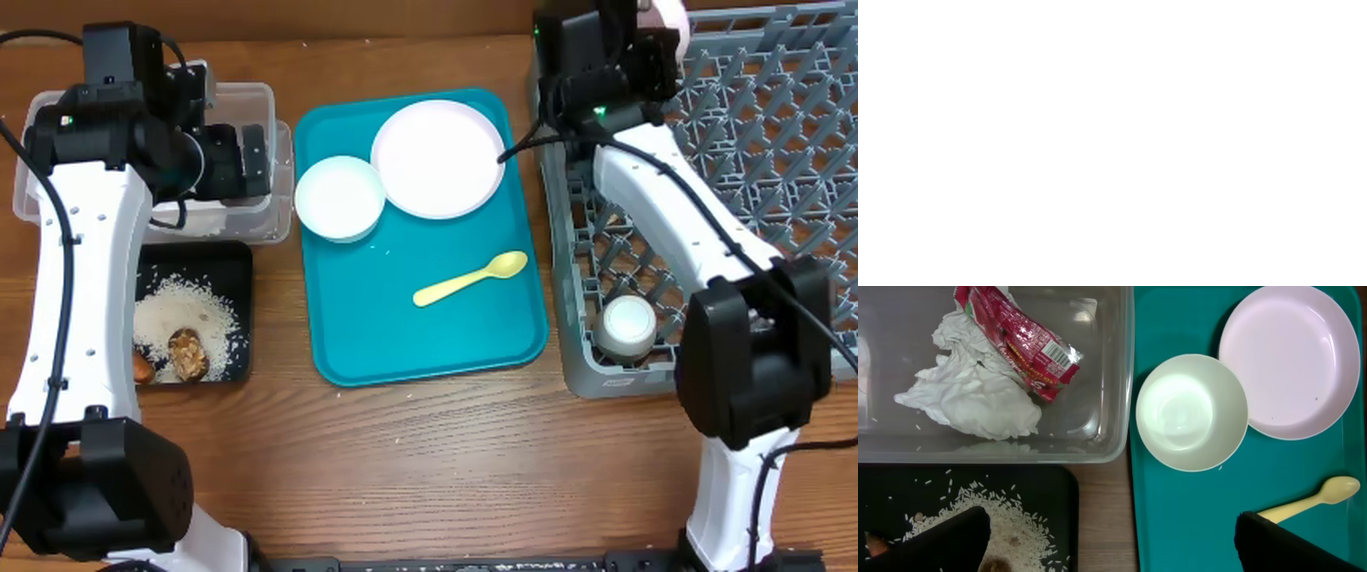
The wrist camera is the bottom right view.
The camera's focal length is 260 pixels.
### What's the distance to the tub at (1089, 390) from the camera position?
Roughly 0.293 m

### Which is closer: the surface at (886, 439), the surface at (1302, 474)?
The surface at (886, 439)

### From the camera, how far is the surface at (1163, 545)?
Roughly 0.308 m

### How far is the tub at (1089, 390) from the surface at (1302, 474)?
Roughly 0.294 m

